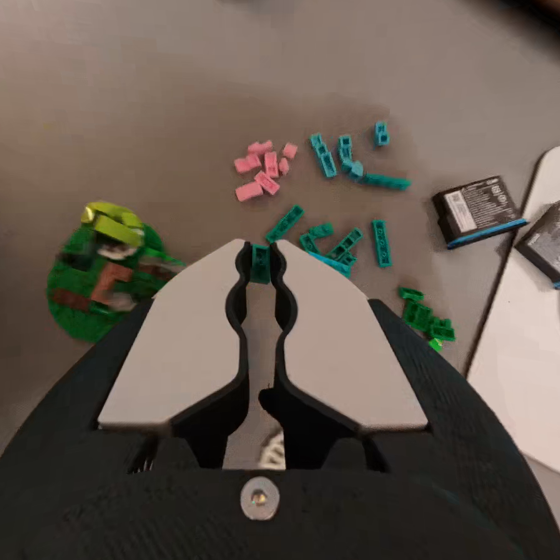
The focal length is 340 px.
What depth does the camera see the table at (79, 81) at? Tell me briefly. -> 8.8 inches, roughly.
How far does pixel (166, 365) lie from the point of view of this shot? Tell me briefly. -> Around 3.0 inches.
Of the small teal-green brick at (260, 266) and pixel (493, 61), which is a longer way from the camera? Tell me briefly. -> Pixel (493, 61), I'd say.
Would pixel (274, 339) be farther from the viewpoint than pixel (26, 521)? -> yes
